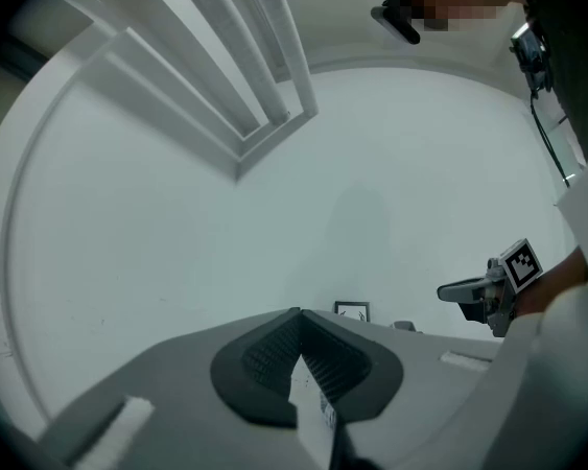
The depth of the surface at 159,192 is 20 inches.
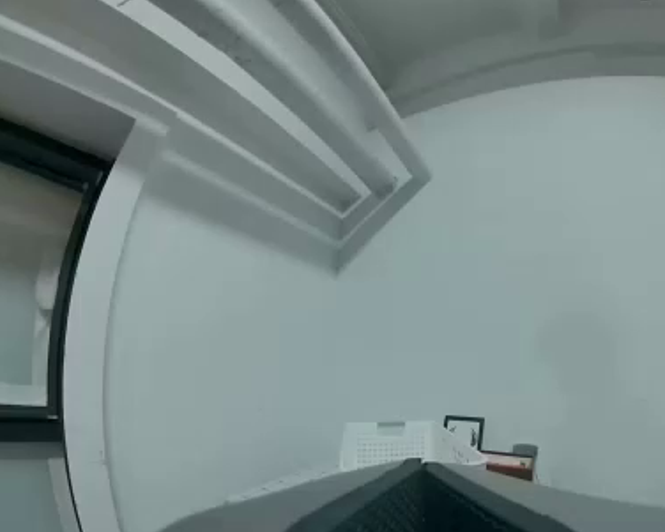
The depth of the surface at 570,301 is 27 inches.
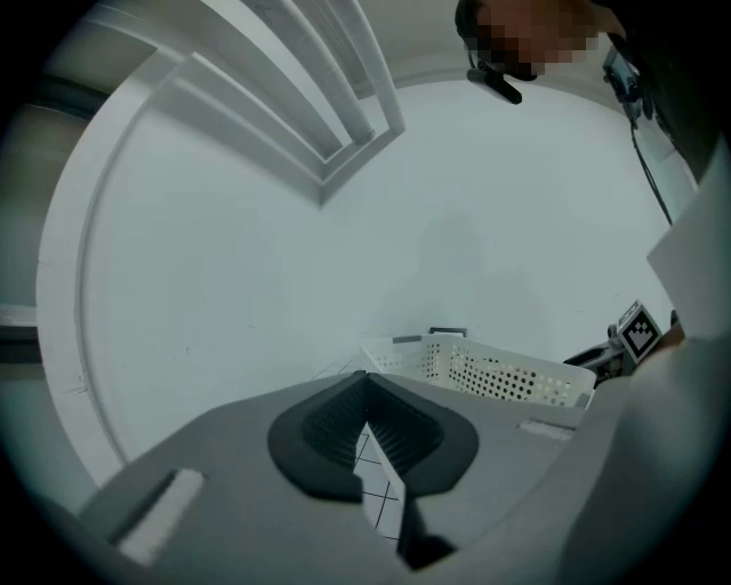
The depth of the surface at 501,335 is 24 inches.
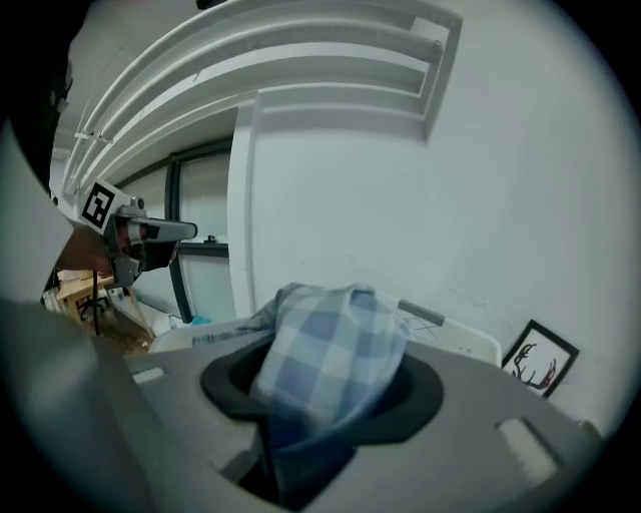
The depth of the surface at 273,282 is 32 inches.
